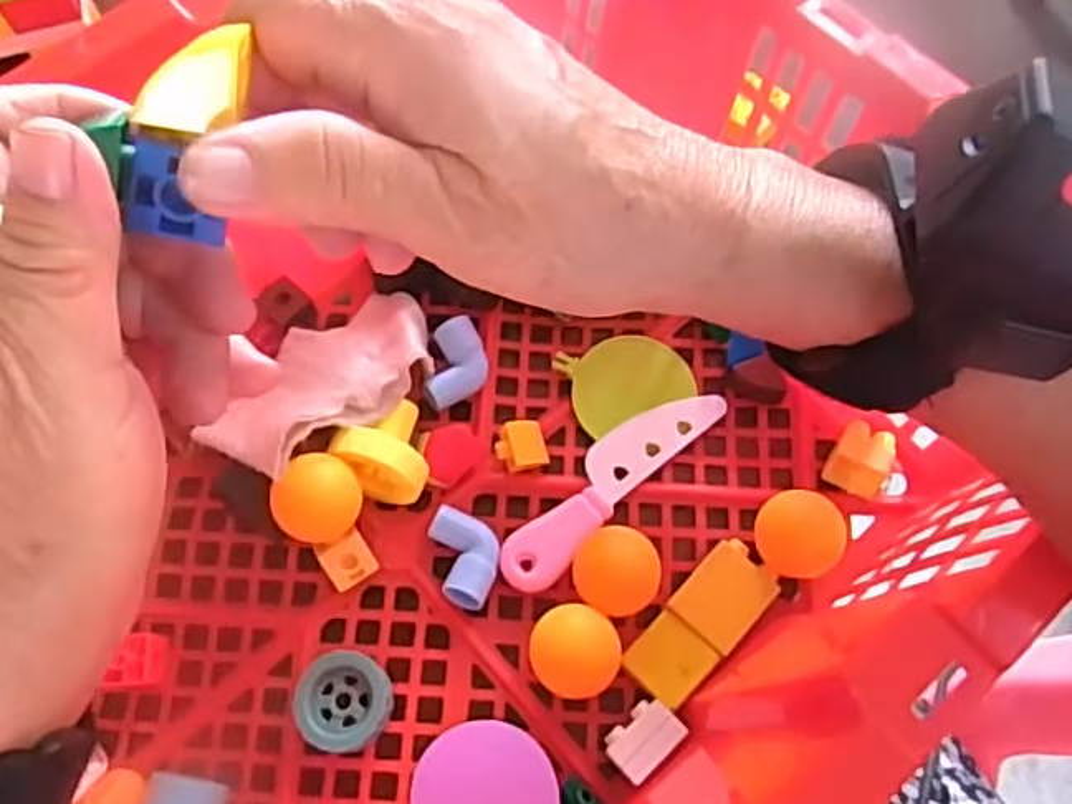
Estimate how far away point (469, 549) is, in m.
0.40
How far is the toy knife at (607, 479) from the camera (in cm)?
42.1
